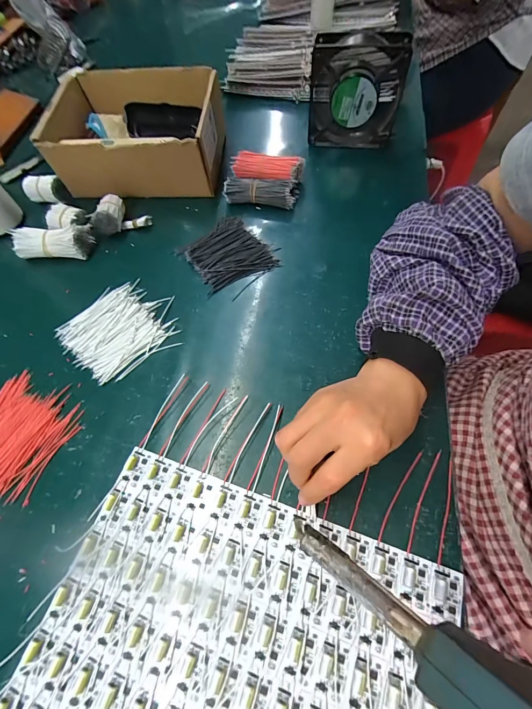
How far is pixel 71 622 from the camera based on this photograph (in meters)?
0.242

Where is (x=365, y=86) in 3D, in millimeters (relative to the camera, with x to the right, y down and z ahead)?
(130, -351, 416)

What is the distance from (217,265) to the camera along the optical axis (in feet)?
1.280

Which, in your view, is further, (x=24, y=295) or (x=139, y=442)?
(x=24, y=295)

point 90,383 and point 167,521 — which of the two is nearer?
point 167,521

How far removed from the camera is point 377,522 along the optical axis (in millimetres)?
260

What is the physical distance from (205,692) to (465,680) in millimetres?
182

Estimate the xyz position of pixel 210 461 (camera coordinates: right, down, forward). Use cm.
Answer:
(-5.1, 9.9, 29.4)

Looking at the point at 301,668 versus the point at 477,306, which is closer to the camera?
the point at 301,668

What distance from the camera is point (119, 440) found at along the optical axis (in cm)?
31.0

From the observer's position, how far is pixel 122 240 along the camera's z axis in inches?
17.26

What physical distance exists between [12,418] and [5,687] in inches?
8.20

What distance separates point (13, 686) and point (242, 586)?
173 millimetres

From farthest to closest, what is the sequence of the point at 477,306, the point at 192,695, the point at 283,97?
1. the point at 283,97
2. the point at 477,306
3. the point at 192,695

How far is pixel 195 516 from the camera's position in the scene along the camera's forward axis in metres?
0.271

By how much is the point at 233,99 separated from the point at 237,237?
1.172ft

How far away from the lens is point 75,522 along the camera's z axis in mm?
277

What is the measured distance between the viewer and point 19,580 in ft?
0.852

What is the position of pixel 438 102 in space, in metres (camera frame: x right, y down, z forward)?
(0.518, -0.757, 0.953)

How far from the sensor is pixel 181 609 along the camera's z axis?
0.799ft

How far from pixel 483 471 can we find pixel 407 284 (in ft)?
0.626

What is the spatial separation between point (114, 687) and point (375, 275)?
396 millimetres

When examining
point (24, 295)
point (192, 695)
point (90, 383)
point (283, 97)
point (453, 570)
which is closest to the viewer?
point (192, 695)
